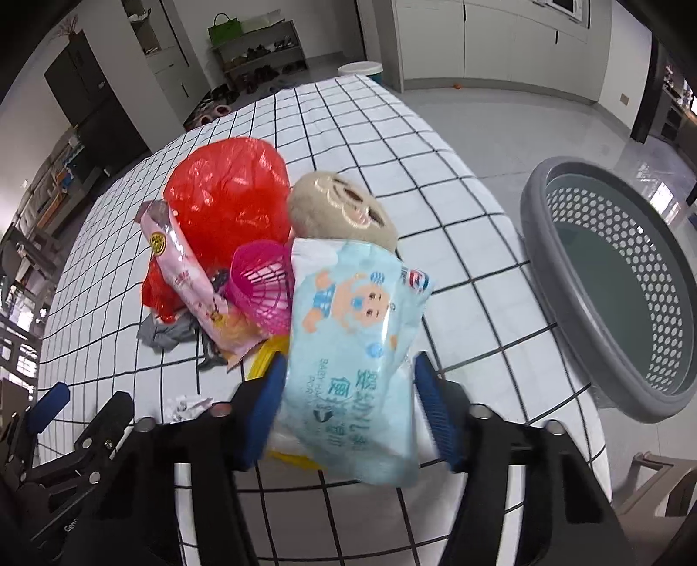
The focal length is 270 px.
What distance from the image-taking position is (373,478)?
9.5cm

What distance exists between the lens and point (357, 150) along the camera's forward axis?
24.1cm

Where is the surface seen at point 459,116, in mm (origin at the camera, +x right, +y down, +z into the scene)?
(549, -911, 1034)

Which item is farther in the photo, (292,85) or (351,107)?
(292,85)

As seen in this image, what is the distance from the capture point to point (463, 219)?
17.8 cm

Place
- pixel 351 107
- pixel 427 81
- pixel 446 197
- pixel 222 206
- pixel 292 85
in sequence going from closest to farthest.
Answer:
pixel 222 206 < pixel 446 197 < pixel 351 107 < pixel 427 81 < pixel 292 85

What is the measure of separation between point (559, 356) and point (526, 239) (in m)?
0.083

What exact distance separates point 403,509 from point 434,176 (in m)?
0.241

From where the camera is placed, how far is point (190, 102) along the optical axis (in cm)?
147.2

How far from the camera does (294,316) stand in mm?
110

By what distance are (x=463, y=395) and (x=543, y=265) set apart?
0.113 metres

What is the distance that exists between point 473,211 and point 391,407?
0.514 feet

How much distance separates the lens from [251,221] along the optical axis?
0.535 ft

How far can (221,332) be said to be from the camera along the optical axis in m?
0.144

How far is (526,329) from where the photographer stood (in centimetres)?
13.5

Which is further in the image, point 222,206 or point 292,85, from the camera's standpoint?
point 292,85

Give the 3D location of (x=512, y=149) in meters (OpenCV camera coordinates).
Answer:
(0.705, -0.638, 0.869)

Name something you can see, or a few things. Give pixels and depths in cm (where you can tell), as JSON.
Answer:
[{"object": "grey perforated basket", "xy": [610, 270]}, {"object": "pink snack wrapper", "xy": [183, 279], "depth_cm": 13.3}, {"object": "red plastic bag", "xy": [227, 196], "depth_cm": 14.8}, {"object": "pink mesh cup", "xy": [262, 288]}, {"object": "light blue wipes pack", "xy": [349, 348], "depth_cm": 9.9}, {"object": "beige plush toy", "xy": [340, 209], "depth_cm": 13.4}]
